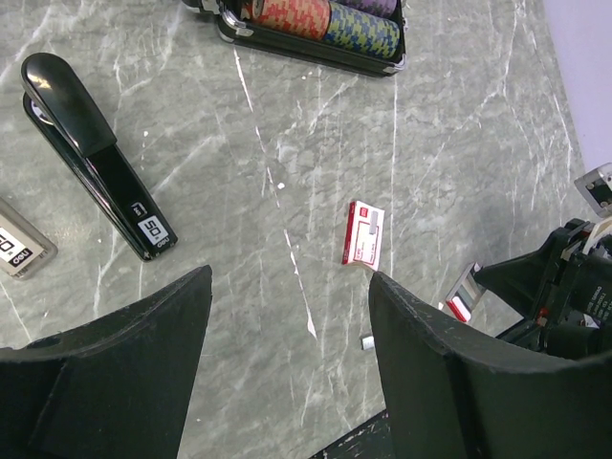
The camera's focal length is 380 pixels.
The small box @ (364, 229): left or right of the hand?
right
how far away is the small box @ (364, 229) from the camera in this shot
Answer in mm. No need to be exact.
393
